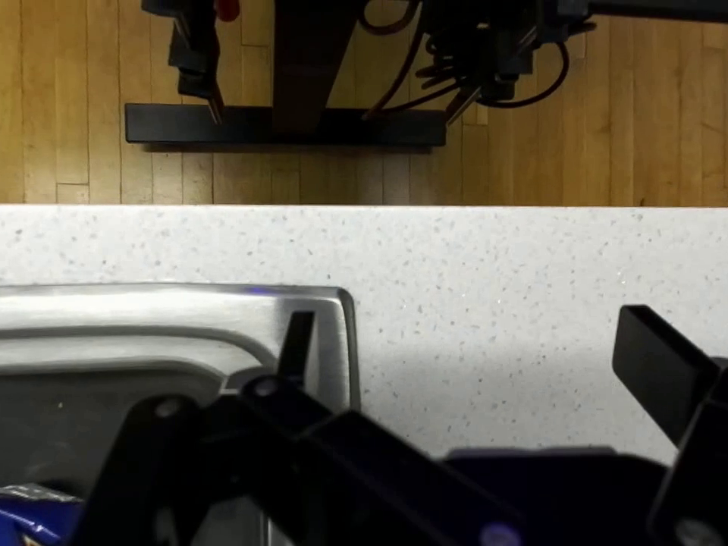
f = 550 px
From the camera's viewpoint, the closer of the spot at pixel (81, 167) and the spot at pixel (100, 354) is the spot at pixel (100, 354).
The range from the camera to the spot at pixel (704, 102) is 4 ft.
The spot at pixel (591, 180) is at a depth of 4 ft.
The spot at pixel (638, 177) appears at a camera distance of 4 ft.
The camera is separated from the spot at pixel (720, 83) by 4 ft.
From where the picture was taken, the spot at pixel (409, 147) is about 4 ft away.
